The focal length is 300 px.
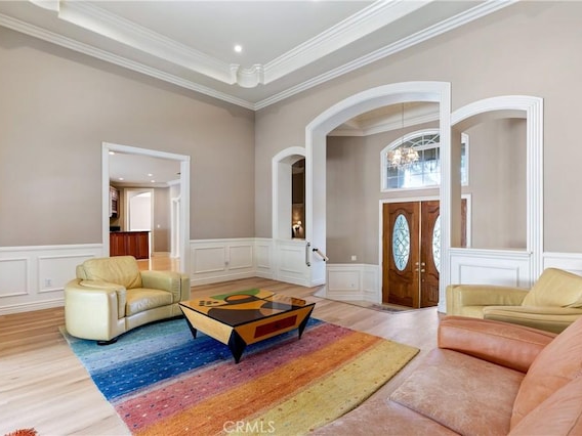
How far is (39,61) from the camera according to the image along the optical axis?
163 inches

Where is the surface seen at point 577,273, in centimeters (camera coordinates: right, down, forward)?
(298, 58, 301)

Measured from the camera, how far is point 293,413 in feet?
6.27

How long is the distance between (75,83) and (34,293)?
305 cm

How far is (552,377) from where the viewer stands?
3.79 feet

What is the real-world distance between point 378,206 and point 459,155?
3233 mm

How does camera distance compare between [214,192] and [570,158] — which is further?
[214,192]

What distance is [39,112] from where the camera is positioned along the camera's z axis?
415 centimetres

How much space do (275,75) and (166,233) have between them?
1001 cm

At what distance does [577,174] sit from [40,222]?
259 inches

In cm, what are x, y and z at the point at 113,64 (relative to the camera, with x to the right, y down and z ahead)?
(-281, -242, 474)

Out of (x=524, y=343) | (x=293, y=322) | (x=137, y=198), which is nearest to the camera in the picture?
(x=524, y=343)

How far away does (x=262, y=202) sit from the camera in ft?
21.2

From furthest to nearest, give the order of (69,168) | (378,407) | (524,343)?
(69,168), (524,343), (378,407)

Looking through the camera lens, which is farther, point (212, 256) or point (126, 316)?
point (212, 256)

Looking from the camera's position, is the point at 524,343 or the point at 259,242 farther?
the point at 259,242

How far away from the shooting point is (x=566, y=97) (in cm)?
308

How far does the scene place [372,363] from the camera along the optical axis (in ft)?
8.37

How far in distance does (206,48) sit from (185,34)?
0.42m

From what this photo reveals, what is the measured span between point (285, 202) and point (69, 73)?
4.04 meters

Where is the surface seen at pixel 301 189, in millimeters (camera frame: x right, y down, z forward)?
(350, -897, 9393)

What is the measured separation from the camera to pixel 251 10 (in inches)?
153

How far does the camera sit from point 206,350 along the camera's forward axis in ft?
9.31
